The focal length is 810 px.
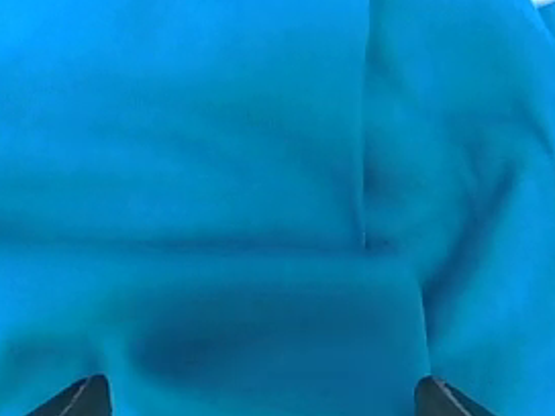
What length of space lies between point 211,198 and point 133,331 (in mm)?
29

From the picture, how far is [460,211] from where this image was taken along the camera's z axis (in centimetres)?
14.8

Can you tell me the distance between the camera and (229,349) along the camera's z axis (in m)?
0.151

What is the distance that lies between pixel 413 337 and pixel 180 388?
0.046 m

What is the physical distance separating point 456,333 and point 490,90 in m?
0.045

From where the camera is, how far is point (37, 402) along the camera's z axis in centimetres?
15.2

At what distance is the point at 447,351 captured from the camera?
0.499 feet

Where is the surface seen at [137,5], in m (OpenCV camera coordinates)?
(-0.023, -0.033, 0.135)

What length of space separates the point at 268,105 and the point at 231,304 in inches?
1.45

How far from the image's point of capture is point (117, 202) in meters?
0.143

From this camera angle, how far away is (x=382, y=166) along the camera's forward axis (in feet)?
0.477

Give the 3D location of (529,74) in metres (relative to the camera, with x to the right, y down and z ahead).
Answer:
(0.042, -0.022, 0.139)

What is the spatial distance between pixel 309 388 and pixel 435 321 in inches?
1.09

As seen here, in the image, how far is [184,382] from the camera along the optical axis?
0.503 ft

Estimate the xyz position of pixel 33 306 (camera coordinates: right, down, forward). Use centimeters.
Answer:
(-4.5, 1.8, 14.6)

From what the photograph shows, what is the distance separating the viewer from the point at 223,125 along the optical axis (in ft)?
0.461

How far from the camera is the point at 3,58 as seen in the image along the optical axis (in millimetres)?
136
